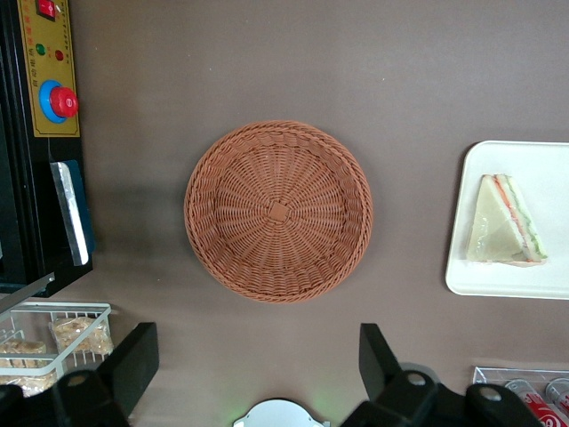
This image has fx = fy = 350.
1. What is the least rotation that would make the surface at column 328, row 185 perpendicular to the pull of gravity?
2°
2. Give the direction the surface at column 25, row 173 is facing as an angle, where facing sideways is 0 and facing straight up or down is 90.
41°
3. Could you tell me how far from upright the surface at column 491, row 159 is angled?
89°
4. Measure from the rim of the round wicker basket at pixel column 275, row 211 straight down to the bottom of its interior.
0.05 metres
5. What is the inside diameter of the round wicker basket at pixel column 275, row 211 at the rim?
0.27 metres
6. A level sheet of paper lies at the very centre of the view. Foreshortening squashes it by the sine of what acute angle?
75°
